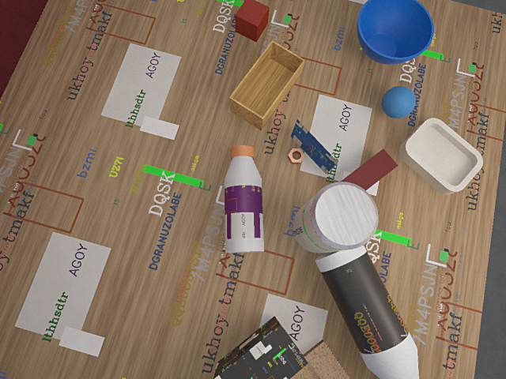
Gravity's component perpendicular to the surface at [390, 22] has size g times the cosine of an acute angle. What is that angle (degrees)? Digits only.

54

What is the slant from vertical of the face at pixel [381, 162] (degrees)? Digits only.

90

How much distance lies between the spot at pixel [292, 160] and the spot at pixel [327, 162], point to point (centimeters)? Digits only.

4.7

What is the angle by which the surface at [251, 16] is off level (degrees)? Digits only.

1

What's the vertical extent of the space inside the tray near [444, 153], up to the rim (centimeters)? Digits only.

1.2

